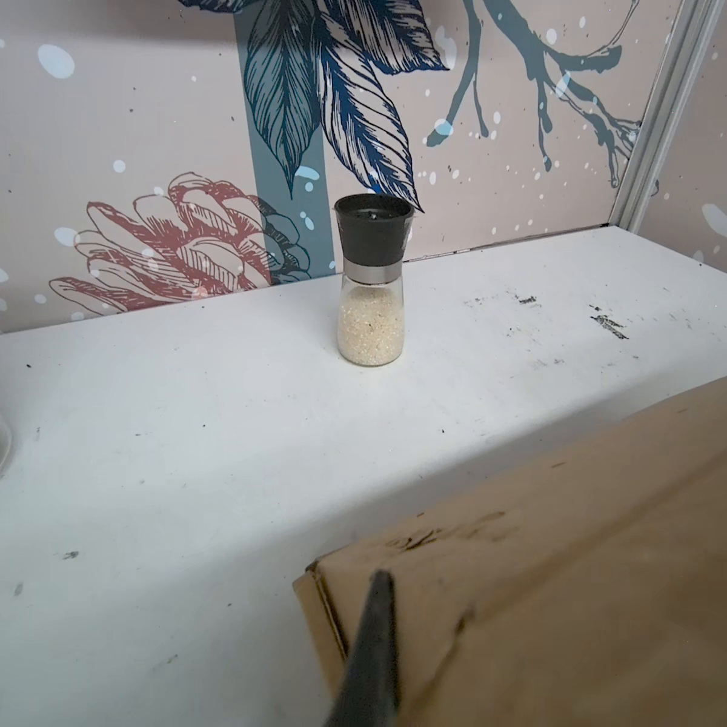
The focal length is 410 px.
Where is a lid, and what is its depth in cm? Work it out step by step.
Position in the image: (358, 220)
Edges: (338, 228), (408, 232)
Apparent span = √((408 - 338)² + (232 - 228)²) = 70 px
Real span ≈ 5.3 cm
Depth = focal length · real span / apparent span = 410 · 5.3 / 70 = 31.0 cm
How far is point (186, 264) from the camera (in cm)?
46.9
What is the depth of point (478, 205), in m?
0.629
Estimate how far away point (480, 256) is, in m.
0.586
